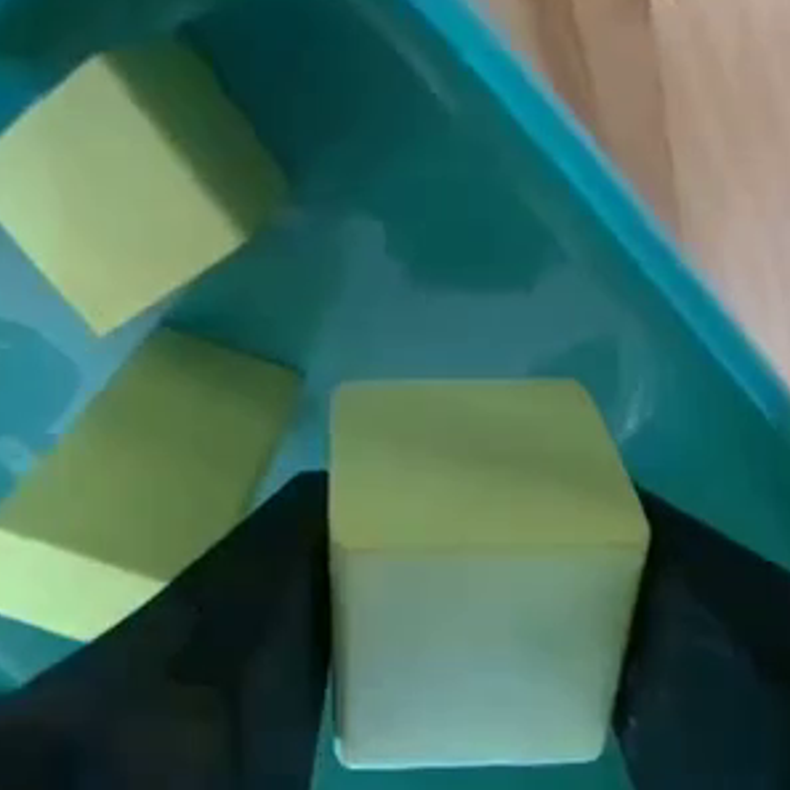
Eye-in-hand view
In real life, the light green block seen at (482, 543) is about forty-two millimetres long.
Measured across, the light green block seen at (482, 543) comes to twenty-nine millimetres.
